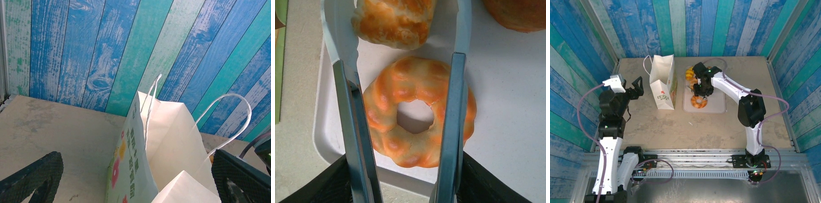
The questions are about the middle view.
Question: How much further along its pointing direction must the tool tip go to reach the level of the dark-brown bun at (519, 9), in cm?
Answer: 6.3 cm.

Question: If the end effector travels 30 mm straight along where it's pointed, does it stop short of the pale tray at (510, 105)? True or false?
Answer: True.

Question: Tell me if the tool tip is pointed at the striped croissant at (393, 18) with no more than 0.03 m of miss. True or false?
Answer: False.

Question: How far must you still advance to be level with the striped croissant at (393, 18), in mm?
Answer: 64 mm.

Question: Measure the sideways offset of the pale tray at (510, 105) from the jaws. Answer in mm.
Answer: 98 mm right.

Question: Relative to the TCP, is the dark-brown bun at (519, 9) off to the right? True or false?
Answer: True.

